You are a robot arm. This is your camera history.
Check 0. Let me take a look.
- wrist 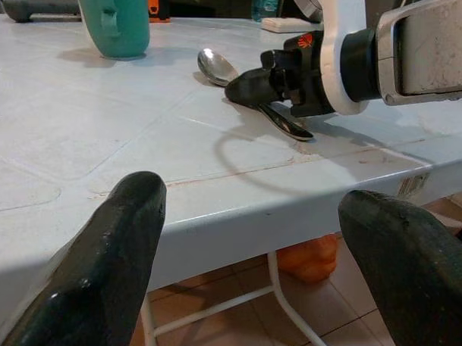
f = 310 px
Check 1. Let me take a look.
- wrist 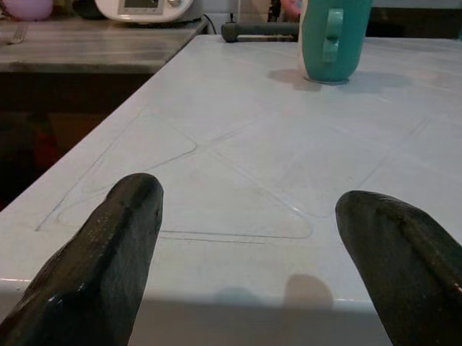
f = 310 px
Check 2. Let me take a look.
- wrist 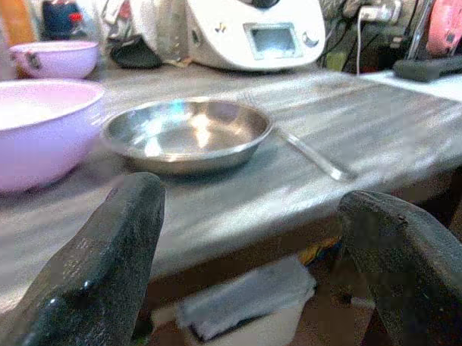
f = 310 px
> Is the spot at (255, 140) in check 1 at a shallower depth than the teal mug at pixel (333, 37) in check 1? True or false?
True.
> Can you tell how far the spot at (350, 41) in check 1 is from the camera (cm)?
34.3 centimetres.
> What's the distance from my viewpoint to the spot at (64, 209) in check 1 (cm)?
17.3 centimetres.
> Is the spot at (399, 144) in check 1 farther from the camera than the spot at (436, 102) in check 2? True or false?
False.
